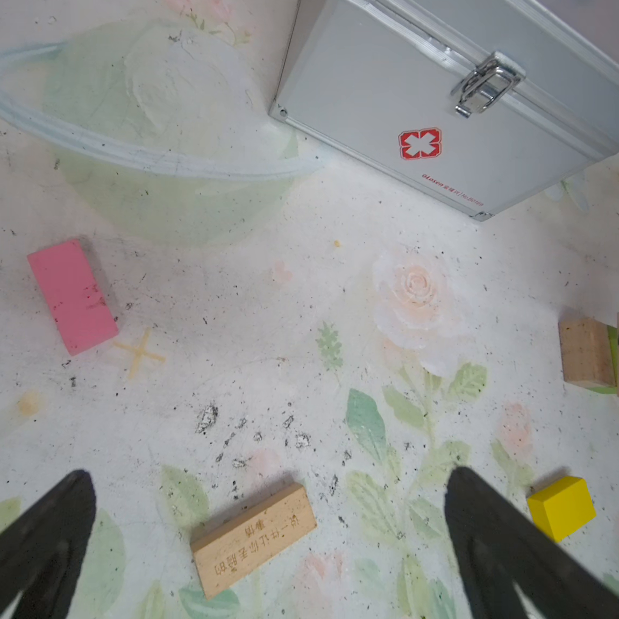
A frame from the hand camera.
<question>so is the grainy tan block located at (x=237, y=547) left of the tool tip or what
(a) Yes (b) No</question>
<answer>a</answer>
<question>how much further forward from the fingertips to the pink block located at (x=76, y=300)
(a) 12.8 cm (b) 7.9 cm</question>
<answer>a</answer>
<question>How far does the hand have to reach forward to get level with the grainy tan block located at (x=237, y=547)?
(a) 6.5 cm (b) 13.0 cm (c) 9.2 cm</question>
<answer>a</answer>
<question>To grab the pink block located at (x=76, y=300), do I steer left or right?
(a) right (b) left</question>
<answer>b</answer>
